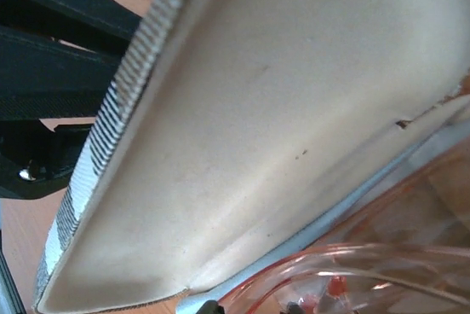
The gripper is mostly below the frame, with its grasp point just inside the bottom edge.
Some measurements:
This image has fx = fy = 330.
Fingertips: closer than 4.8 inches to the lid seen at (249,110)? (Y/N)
Y

